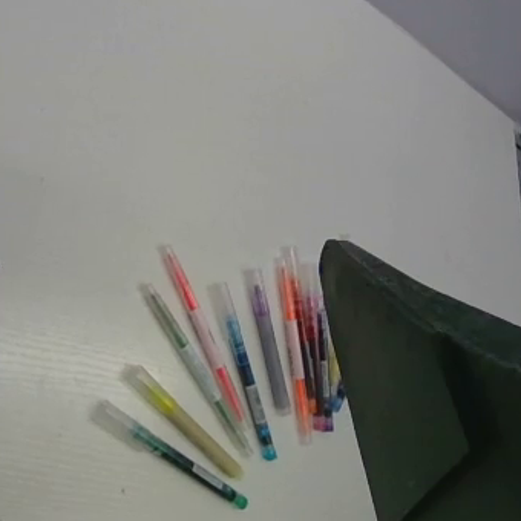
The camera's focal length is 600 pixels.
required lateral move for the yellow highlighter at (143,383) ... left
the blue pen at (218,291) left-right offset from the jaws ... right: 3.6 cm
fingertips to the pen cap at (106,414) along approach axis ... 4.9 cm
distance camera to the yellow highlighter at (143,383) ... 41.2 cm
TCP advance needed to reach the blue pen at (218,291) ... 15.2 cm
